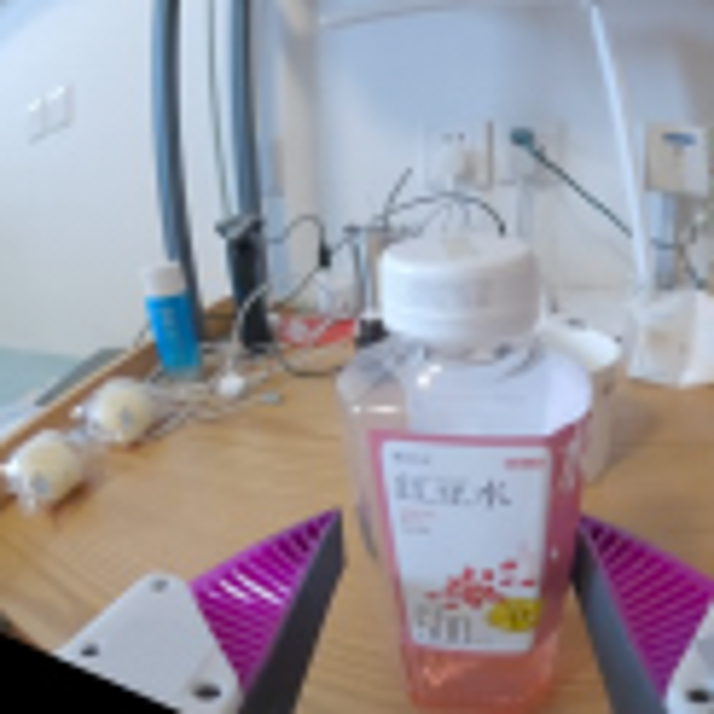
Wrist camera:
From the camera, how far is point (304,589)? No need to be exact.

5 inches

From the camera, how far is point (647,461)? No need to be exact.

12 inches

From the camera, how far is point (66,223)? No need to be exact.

35 inches

